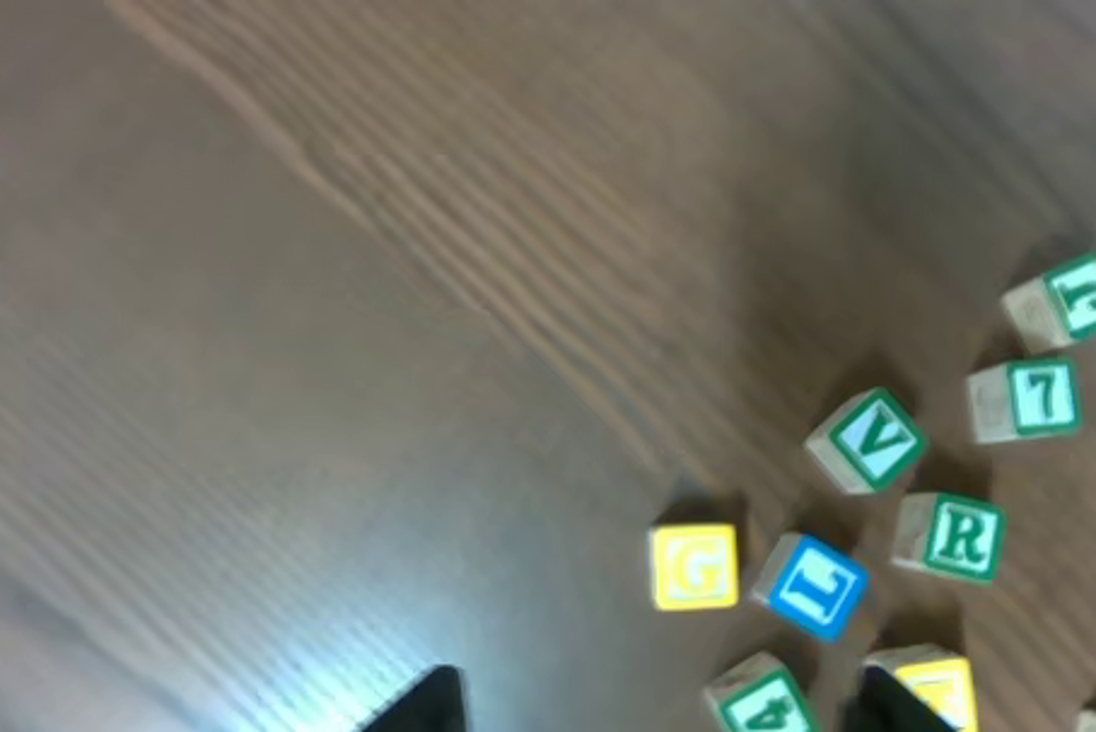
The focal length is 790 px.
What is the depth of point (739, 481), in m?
0.326
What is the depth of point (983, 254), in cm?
34.5
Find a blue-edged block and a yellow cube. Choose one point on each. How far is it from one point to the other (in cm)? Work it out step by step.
Blue-edged block: at (814, 581), depth: about 29.5 cm
Yellow cube: at (696, 566), depth: about 29.2 cm
Offset across the image: about 4.5 cm
Depth offset = 29.5 - 29.2 = 0.3 cm
Straight-line distance = sqrt(offset across the image^2 + depth offset^2) = sqrt(4.5^2 + 0.3^2) = 4.5 cm
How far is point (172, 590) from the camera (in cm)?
30.2
